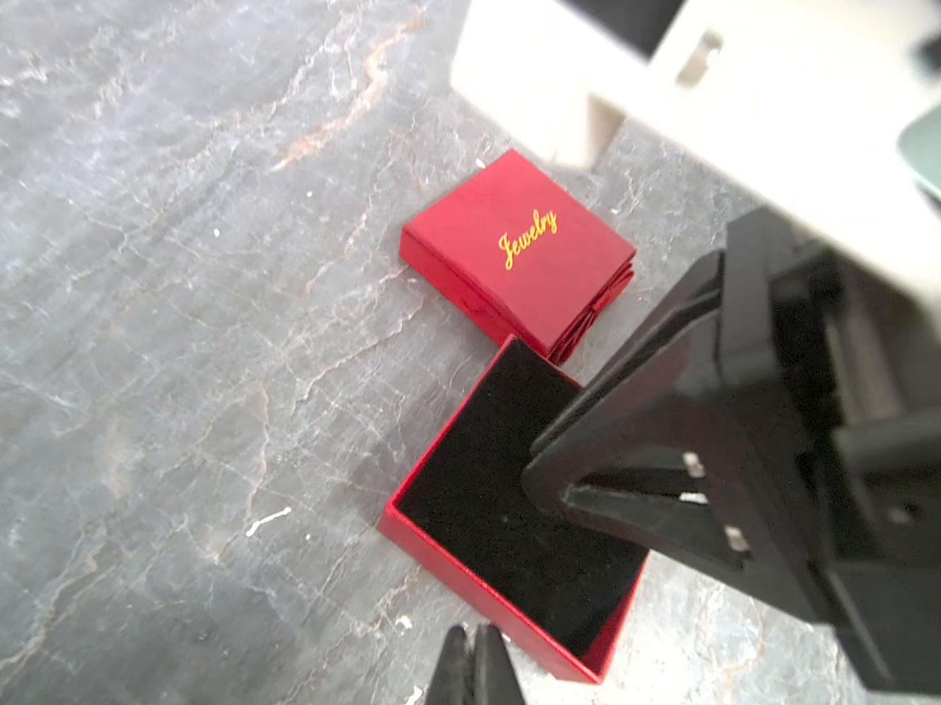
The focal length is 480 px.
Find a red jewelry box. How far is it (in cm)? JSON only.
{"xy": [515, 252], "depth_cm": 22.2}
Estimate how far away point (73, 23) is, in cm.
24.6
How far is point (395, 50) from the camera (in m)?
0.300
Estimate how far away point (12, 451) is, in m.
0.159
